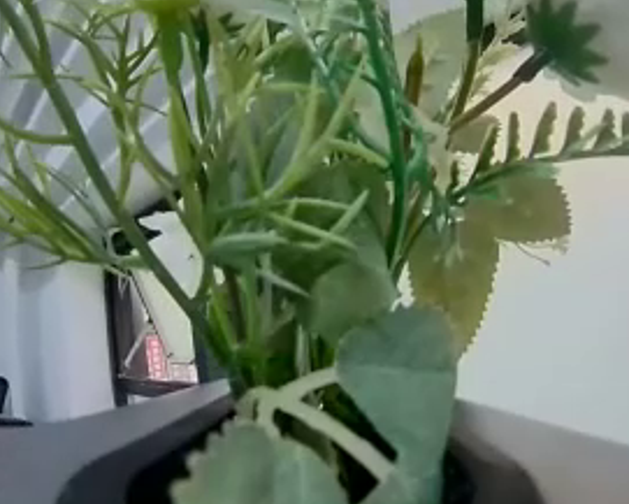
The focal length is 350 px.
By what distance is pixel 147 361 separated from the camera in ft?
5.804

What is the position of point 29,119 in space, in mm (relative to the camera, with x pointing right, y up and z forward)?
(-1040, 448, 996)

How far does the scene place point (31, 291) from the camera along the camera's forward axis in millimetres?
1807

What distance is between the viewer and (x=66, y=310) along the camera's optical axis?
1.565 metres

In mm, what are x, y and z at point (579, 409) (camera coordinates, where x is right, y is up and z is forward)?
(572, -362, 644)

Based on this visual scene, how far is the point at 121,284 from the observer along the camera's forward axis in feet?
5.766

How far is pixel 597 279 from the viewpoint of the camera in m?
0.632

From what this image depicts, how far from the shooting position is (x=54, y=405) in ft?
5.354

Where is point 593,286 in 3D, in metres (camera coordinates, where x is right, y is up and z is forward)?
(0.590, -0.090, 0.638)

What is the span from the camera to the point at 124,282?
1774mm

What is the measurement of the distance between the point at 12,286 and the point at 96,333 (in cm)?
74.9

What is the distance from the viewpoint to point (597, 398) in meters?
0.622

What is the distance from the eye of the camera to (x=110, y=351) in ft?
5.545
